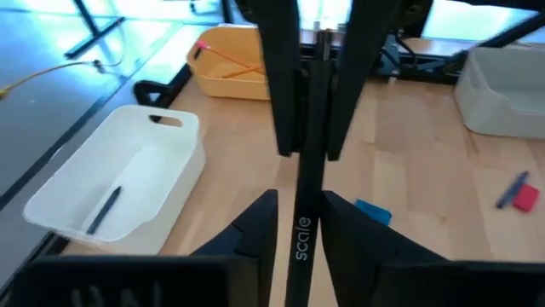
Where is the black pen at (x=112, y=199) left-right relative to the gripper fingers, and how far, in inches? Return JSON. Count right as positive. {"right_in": -9.6}
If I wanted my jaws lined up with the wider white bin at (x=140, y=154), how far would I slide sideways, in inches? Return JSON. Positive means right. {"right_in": -9.1}
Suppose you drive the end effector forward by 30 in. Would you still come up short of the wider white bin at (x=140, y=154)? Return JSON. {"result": false}
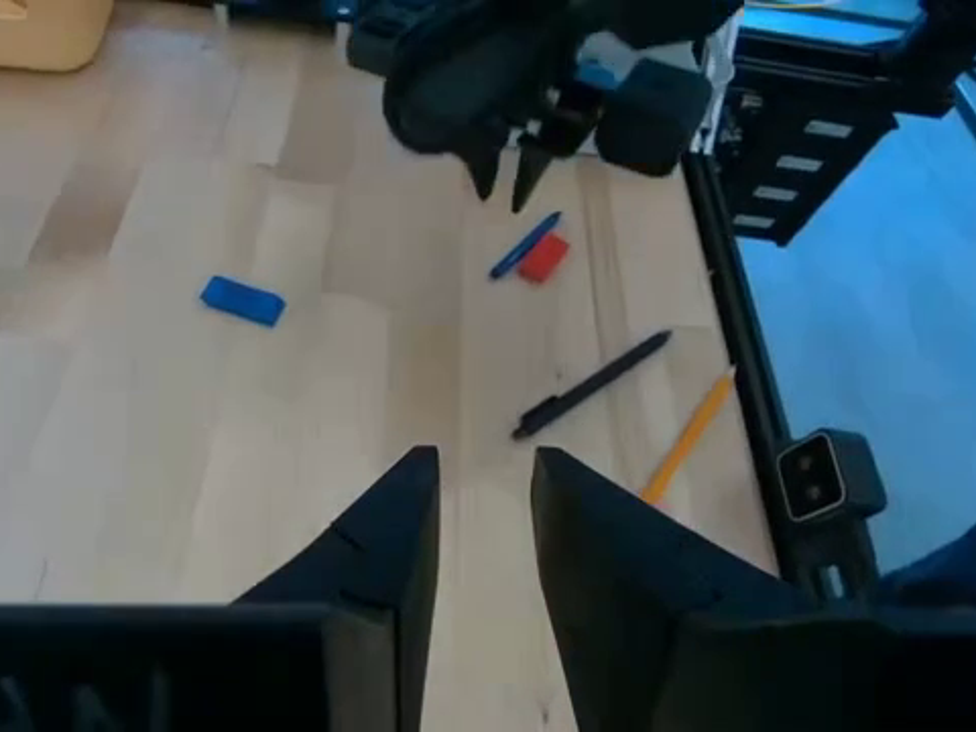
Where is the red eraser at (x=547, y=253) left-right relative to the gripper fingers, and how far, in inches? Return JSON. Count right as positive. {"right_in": 3.1}
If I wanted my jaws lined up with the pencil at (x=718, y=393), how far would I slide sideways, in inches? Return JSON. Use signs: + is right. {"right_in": 7.2}
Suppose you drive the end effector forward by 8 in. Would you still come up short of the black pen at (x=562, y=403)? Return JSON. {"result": true}
